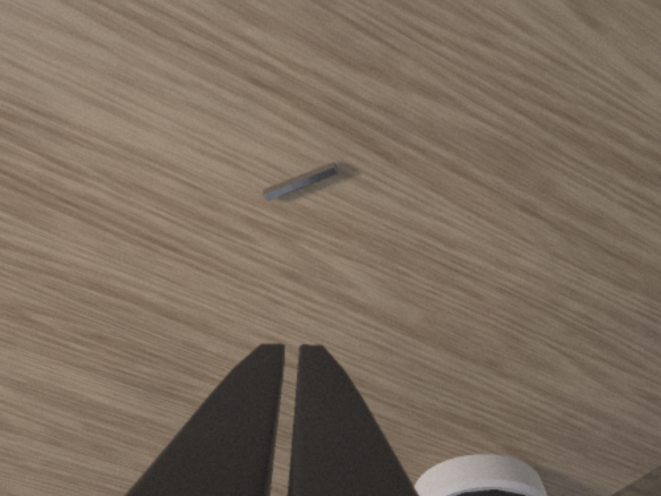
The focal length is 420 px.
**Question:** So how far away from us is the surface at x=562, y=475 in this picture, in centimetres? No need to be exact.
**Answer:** 30 centimetres.

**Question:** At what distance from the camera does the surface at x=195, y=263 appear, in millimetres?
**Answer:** 211 millimetres.

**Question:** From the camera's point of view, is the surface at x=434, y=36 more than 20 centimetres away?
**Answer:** No.

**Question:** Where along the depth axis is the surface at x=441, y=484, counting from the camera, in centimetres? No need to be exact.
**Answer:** 28 centimetres.

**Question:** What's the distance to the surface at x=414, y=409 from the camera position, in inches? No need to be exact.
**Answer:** 10 inches.

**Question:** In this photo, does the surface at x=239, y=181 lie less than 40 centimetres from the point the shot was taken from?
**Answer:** Yes.

